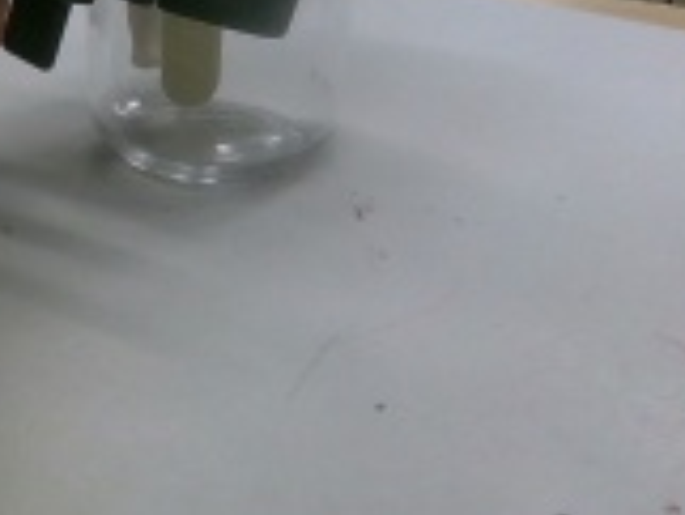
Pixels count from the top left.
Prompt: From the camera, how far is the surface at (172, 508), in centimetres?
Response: 18.8 centimetres

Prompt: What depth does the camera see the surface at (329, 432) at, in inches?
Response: 8.1 inches

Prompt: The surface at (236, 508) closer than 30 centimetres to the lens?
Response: Yep

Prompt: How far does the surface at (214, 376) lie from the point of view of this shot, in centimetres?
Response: 22.2 centimetres

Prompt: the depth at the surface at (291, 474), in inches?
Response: 7.7 inches

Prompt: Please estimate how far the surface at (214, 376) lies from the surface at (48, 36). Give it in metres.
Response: 0.104 metres

